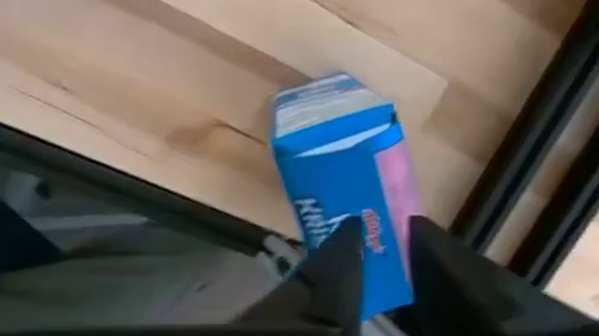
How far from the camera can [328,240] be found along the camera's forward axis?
0.089 meters

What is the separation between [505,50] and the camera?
23.7 cm

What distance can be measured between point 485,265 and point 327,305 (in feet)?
0.102

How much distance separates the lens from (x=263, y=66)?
0.237m

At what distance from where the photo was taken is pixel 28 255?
60.7cm

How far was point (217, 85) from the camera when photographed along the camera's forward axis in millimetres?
240

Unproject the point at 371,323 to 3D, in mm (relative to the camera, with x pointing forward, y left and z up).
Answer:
(235, -40, -84)

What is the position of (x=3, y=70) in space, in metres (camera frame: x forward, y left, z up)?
(0.235, 0.149, 0.050)

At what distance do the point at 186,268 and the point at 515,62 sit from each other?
0.464 meters

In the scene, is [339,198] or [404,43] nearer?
[339,198]

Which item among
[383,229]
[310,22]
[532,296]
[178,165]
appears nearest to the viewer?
[532,296]

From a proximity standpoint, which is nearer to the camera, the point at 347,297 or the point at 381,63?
the point at 347,297

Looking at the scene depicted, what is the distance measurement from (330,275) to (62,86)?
8.59 inches

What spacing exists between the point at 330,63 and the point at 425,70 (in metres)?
0.054

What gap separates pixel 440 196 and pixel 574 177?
0.083m

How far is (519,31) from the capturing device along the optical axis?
233 mm

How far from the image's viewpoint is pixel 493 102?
0.247 m

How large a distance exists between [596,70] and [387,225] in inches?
7.19

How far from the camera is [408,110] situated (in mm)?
247

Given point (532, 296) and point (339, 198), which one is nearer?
point (532, 296)

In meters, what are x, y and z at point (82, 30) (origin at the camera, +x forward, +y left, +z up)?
(0.230, 0.109, 0.070)

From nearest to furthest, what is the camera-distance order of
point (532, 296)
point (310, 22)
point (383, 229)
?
point (532, 296) → point (383, 229) → point (310, 22)

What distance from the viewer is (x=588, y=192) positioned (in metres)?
0.245
